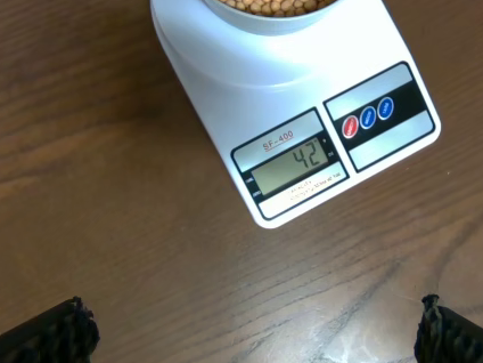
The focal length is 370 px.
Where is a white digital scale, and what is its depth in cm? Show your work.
Position in the image: (310, 98)
Edges: (200, 116), (389, 16)
Apparent size = √((389 − 200)² + (116 − 16)²) = 214 px
True size ≈ 15.1 cm
Depth = focal length × true size ÷ apparent size = 370 × 15.1 ÷ 214 = 26.1 cm
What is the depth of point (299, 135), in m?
0.255
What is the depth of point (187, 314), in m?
0.268
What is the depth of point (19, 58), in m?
0.268
